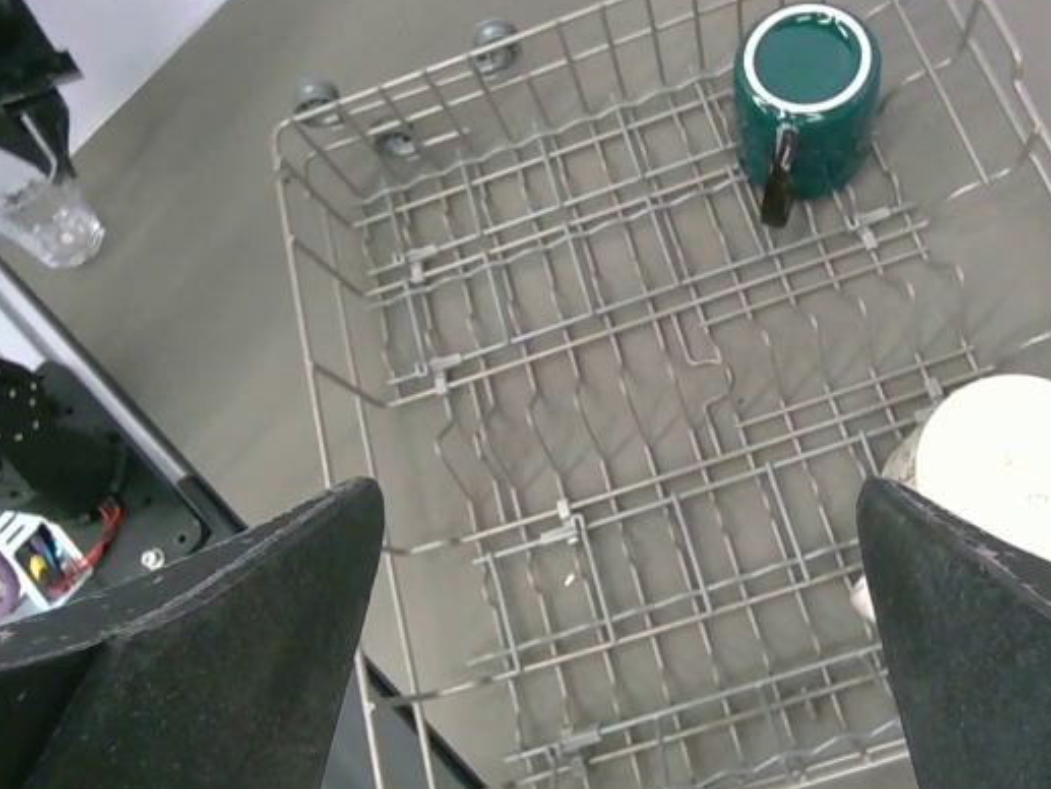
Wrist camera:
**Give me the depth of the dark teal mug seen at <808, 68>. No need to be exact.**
Somewhere near 44 cm.

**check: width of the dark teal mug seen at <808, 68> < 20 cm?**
yes

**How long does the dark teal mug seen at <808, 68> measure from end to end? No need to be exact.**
Approximately 11 cm.

